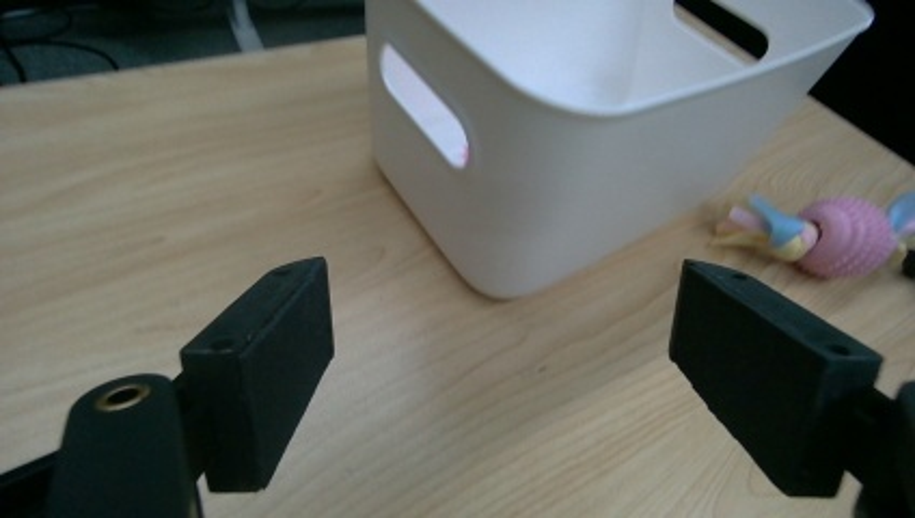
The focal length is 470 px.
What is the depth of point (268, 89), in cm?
37.6
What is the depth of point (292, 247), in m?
0.288
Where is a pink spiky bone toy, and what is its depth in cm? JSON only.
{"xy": [842, 238], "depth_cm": 30.6}
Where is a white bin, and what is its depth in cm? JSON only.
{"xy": [570, 117], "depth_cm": 16.6}
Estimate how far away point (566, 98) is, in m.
0.416
